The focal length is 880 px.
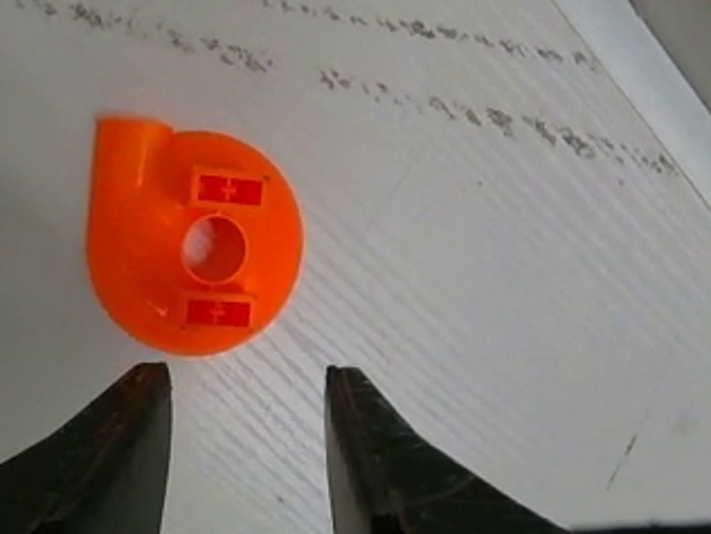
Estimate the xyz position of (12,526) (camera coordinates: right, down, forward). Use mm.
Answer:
(-32, 24, 78)

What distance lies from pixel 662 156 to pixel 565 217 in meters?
0.034

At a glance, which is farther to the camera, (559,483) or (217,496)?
(559,483)

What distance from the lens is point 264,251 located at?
186 mm

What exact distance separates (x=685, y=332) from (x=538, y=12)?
9.6 centimetres

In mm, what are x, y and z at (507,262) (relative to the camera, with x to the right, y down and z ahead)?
(37, -1, 220)

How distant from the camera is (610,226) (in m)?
0.233

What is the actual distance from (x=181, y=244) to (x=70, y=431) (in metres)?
0.071

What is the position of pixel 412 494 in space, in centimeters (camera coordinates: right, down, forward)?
(0.6, 2.3, 9.0)

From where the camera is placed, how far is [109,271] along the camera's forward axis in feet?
0.578

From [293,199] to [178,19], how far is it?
45 millimetres

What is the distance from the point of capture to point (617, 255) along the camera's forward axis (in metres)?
0.235

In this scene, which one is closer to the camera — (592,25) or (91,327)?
(91,327)

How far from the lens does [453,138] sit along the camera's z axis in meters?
0.211

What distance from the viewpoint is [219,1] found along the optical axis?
184 mm

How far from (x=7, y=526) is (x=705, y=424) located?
219 millimetres

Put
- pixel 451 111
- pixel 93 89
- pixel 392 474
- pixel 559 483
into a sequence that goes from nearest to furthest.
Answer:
pixel 392 474 < pixel 93 89 < pixel 451 111 < pixel 559 483

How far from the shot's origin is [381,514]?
0.084 m

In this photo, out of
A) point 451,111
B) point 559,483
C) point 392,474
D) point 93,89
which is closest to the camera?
point 392,474

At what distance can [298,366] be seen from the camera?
0.199 meters

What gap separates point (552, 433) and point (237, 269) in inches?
3.97

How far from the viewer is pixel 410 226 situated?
0.208m

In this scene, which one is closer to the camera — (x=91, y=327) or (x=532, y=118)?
(x=91, y=327)
